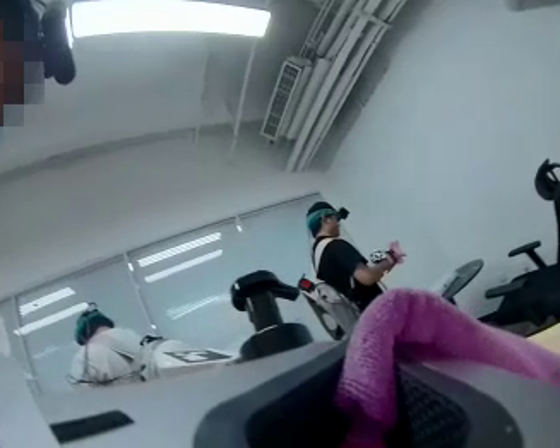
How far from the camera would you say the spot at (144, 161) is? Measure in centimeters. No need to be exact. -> approx. 271 centimeters
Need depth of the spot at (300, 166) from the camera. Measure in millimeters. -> approx. 3066 millimeters
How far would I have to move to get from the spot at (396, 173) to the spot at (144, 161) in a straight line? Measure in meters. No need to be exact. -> approx. 2.58 meters
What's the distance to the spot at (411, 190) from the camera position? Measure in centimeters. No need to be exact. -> approx. 218 centimeters
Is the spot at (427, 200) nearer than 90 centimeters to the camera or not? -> no
